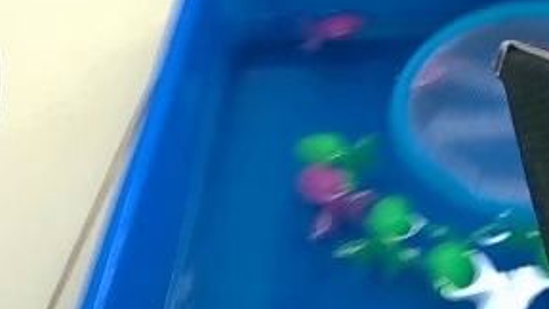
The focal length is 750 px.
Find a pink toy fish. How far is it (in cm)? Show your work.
Pixel: (326, 185)
Edge pixels: (330, 167), (345, 222)
Size in the image = sqrt((345 - 330)**2 + (222 - 167)**2) = 57 px
True size ~ 2.5 cm
Depth = focal length * true size / size in the image = 750 * 2.5 / 57 = 32.9 cm
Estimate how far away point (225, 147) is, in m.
0.364
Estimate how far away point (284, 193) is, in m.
0.334
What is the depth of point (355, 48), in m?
0.388
